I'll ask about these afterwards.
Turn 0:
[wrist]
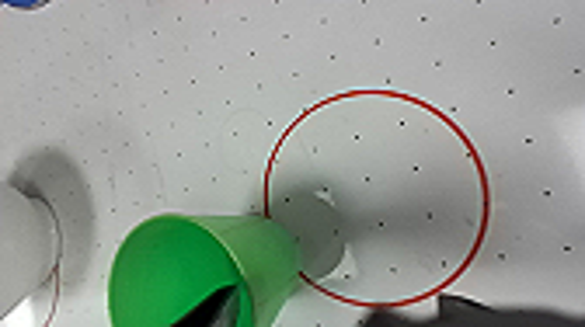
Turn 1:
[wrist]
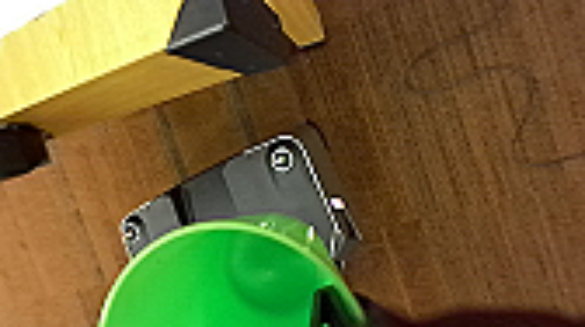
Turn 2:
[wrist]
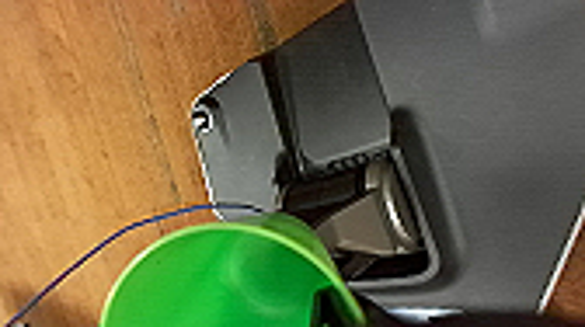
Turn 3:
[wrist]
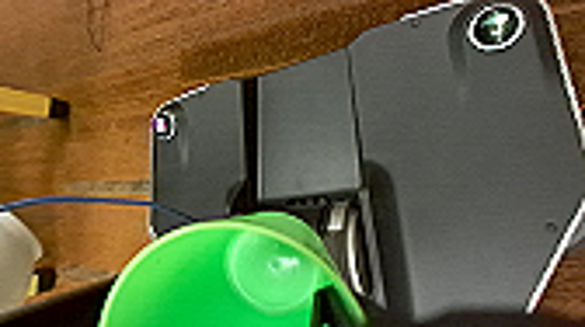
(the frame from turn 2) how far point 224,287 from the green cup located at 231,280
0.5 cm
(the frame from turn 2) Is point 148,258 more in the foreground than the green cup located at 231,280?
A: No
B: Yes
B: Yes
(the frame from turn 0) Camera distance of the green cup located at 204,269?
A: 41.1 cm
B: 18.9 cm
B: 18.9 cm
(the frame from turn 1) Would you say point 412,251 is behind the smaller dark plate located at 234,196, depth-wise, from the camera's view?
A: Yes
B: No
A: Yes
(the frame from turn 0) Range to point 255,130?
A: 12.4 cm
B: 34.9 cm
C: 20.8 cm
C: 20.8 cm
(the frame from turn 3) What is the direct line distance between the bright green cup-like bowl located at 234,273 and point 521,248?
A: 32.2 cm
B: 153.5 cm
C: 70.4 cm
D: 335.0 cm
A: 32.2 cm
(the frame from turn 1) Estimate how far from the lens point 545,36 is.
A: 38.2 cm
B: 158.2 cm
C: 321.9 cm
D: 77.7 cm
D: 77.7 cm
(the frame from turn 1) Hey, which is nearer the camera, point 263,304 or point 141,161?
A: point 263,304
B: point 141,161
A: point 263,304
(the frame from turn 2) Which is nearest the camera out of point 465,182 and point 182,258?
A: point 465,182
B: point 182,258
B: point 182,258
